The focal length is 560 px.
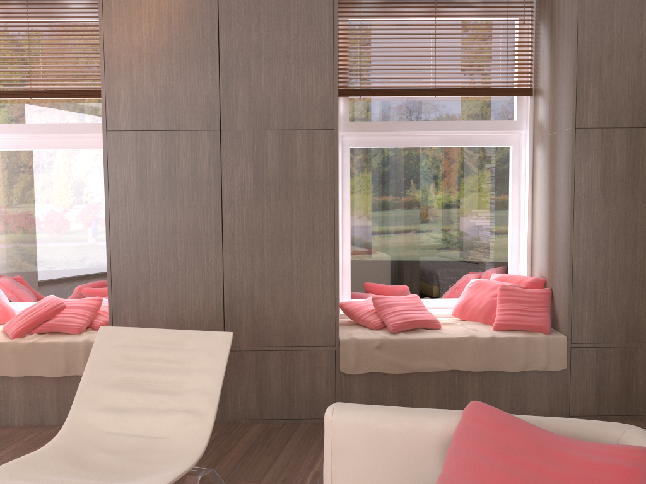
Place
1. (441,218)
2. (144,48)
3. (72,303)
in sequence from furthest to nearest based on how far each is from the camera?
(441,218)
(72,303)
(144,48)

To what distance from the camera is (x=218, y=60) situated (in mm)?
3320

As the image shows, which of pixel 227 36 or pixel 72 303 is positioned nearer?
pixel 227 36

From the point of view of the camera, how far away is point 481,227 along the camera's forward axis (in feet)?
13.5

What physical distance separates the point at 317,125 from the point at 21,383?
240 cm

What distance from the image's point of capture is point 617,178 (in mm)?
3390

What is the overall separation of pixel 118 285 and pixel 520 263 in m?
2.79

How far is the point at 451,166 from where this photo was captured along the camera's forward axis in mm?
4092

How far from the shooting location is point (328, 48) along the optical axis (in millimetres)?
3323

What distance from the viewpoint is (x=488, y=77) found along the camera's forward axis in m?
3.91

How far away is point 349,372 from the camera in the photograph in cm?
343

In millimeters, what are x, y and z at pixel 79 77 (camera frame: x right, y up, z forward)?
(-1727, 1164, 3963)

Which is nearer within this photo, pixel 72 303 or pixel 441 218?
pixel 72 303

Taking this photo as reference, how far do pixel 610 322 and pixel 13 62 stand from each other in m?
4.30

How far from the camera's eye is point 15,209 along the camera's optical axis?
408 centimetres

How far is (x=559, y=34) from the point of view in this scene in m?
3.52

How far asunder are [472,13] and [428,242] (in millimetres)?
1653

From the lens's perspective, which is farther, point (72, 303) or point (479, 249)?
point (479, 249)

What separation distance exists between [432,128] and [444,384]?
1.77 metres

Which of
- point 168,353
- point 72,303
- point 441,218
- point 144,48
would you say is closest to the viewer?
point 168,353

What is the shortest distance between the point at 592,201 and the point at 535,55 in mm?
1191

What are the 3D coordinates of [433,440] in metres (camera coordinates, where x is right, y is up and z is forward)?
(0.31, -0.55, 1.55)

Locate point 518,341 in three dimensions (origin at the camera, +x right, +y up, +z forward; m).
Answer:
(1.20, -0.61, 3.44)
